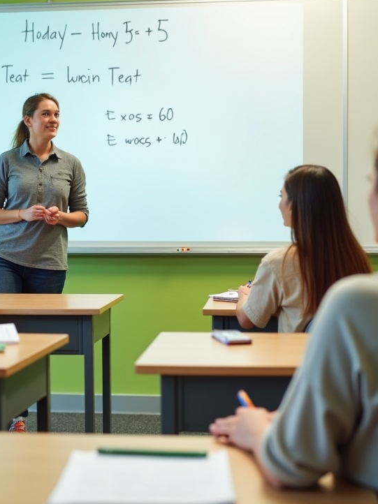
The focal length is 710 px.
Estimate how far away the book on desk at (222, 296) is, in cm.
322.3
